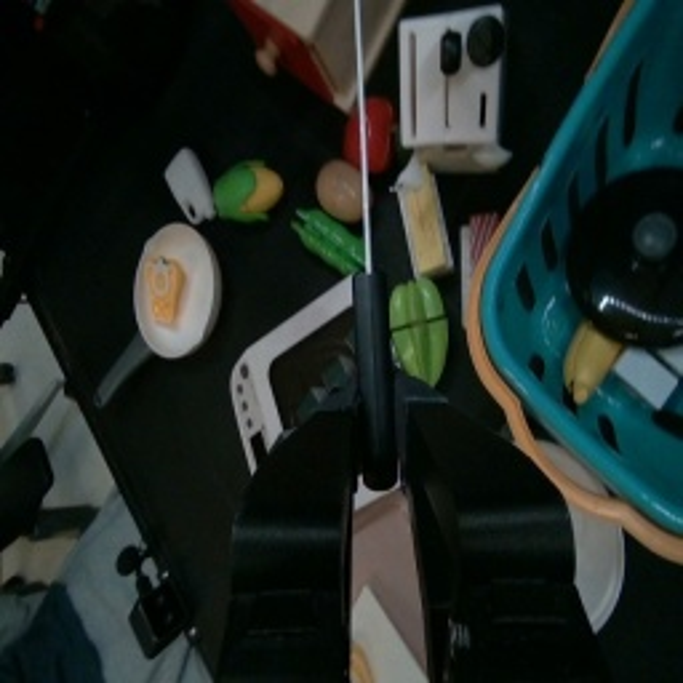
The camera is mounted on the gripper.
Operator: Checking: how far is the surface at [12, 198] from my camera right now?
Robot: 56.2cm
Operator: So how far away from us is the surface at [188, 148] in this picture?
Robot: 51.5cm
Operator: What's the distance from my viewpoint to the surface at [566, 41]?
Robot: 37.7cm
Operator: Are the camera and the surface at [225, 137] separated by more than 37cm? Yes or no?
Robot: Yes
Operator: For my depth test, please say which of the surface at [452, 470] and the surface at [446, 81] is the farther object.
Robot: The surface at [446, 81]
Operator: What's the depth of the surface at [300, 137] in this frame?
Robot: 46.1cm
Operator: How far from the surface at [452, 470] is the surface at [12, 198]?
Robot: 69.1cm
